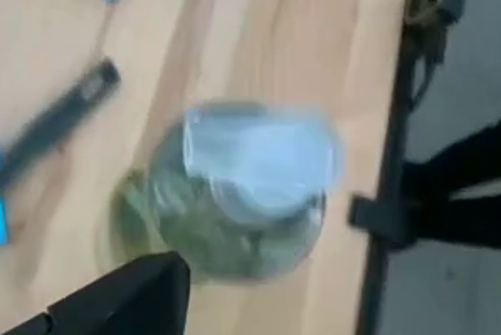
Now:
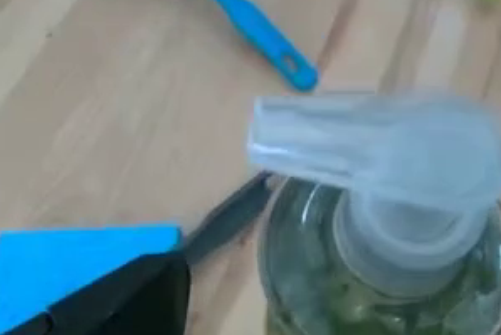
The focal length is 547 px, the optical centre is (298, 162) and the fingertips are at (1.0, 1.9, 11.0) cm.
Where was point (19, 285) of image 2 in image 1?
out of view
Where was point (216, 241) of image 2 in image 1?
[37, 152]
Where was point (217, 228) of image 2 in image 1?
[38, 140]
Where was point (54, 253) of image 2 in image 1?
out of view
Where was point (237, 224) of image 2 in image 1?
[55, 134]
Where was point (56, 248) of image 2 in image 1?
out of view
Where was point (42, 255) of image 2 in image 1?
out of view
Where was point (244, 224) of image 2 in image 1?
[62, 134]
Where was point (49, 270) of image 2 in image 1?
out of view
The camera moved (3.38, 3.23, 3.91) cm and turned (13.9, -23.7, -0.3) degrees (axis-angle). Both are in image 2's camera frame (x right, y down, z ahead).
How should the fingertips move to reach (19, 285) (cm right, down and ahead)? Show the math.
Same point in image 1: out of view, so can't triangulate
Depth by eye ≈ 30.3 cm
Right of the camera ≈ -15.6 cm
Down from the camera ≈ 6.9 cm
From the fingertips = (right, down, depth) - fingertips = (-15.6, 6.9, 30.3) - (1.0, 1.9, 11.0) = (-16.6, 5.0, 19.3) cm
Is that point where the fingertips would close? no
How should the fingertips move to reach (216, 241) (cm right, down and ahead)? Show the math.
Same point in image 1: (37, 152)
Lens distortion: small
Without the rotation = (37, 152) rotated by (-13.9, 23.7, 0.3) degrees = (278, 282)
Shift in x = 278 - 216 = 62 px
Pixels from centre = 278 - 298 = -20 px
Depth = (focal length × move right - pixels from centre × move ahead) / shift = (547 × 3.38 - (-20) × 3.91) / 62 = (1848.86 - (-78.2)) / 62 = 1927.06 / 62 = 31.1 cm
Right of the camera = (x - centre x) × depth / focal length = (216 - 298) × 31.1 / 547 = -4.7 cm
Down from the camera = (y - centre y) × depth / focal length = (241 - 162) × 31.1 / 547 = 4.5 cm
From the fingertips = (right, down, depth) - fingertips = (-4.7, 4.5, 31.1) - (1.0, 1.9, 11.0) = (-5.7, 2.6, 20.1) cm
Is that point where the fingertips would close? no
